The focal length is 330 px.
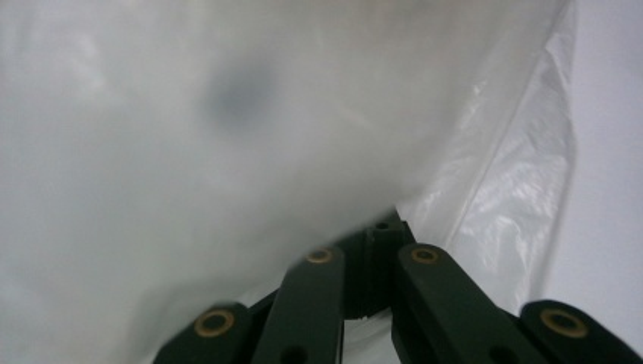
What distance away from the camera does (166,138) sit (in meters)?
0.140

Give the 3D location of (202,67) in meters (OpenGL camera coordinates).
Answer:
(-0.055, 0.053, -0.151)

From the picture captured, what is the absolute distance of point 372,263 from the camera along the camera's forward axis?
7.7 centimetres

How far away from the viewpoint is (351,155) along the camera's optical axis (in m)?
0.150

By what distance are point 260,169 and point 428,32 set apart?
4.39 inches

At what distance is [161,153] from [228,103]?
3.6cm

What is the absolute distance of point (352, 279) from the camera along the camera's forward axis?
3.03 inches

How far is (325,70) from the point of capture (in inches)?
6.29

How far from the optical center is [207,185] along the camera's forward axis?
0.136 meters

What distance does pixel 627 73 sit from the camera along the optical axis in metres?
0.189

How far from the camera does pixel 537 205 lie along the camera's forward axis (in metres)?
0.137

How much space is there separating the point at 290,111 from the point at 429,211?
0.249ft

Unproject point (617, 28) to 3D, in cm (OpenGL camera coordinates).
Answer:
(18.6, 9.7, -20.6)

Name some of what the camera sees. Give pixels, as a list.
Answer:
- film [229,152]
